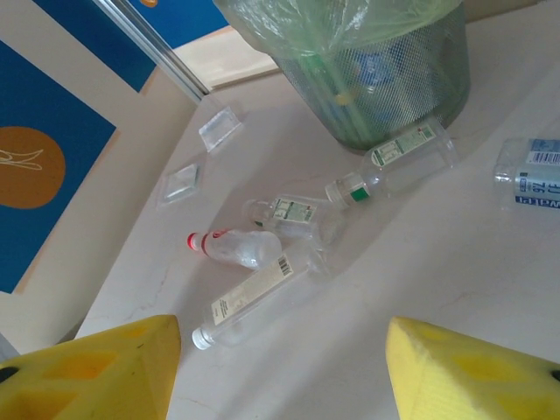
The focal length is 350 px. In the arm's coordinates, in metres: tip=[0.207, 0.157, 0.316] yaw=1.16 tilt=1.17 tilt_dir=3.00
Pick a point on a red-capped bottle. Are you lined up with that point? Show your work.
Red-capped bottle: pixel (232, 247)
Where the gripper would land if lowered straight down: (460, 419)
Error right in the image ≈ -0.236 m
Error up in the image ≈ 0.218 m
Image right, in the arm's axes = (cos(yaw), sin(yaw)) = (cos(1.16), sin(1.16)) = (0.399, 0.917)
Image up, in the arm's axes = (-sin(yaw), cos(yaw)) = (-0.917, 0.399)
Move = error right × image right + error up × image up = -0.236 × (0.399, 0.917) + 0.218 × (-0.917, 0.399) = (-0.294, -0.129) m
Target = tip + move = (0.207, 0.157) + (-0.294, -0.129) = (-0.087, 0.028) m
Length of the move = √((-0.294)² + (-0.129)²) = 0.321 m
Lined up (within 0.02 m)? 0.321 ≥ 0.02, so no
